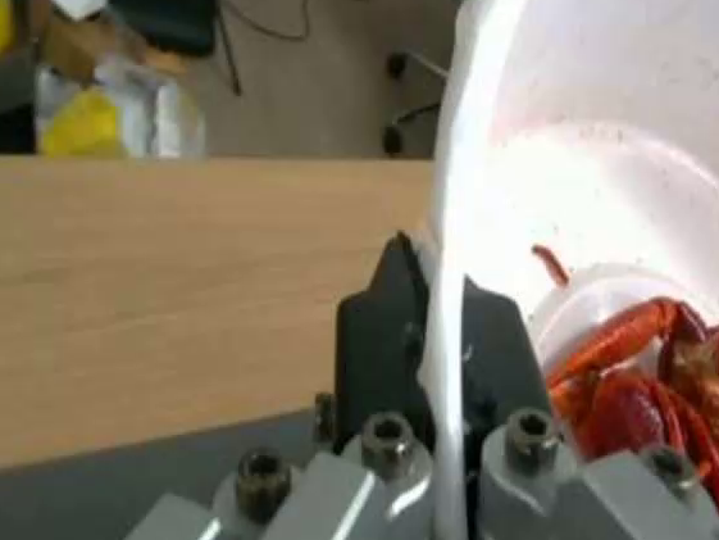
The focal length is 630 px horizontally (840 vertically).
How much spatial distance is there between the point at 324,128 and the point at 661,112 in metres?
2.006

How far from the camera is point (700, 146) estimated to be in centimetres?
23.0

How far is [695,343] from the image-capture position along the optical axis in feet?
0.670

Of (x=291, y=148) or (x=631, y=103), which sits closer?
(x=631, y=103)

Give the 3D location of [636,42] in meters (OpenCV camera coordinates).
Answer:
(0.093, -0.057, 0.207)

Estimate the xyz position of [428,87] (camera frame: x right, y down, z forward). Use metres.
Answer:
(0.285, -0.556, 2.550)

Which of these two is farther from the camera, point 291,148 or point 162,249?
point 291,148

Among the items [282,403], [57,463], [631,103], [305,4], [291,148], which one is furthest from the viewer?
[305,4]

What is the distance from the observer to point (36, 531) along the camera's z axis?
425mm

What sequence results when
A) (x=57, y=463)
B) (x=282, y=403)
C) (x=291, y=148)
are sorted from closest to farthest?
(x=57, y=463) → (x=282, y=403) → (x=291, y=148)

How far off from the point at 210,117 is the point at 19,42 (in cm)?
115.8

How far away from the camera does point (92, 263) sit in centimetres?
55.4

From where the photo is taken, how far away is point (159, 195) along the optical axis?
62.3 cm

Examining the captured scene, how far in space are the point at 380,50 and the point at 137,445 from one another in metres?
2.248

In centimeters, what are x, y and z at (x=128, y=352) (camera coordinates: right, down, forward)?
(-19.4, 5.2, 52.3)

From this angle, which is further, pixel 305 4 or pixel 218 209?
pixel 305 4

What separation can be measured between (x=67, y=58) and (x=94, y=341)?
134.4cm

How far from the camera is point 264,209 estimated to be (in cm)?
66.7

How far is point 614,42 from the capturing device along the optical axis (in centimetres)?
20.5

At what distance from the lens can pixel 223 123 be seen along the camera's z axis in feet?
6.581

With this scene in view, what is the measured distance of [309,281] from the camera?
2.092 ft

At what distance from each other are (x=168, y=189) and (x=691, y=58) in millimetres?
519

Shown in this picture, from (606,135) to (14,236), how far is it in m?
0.501
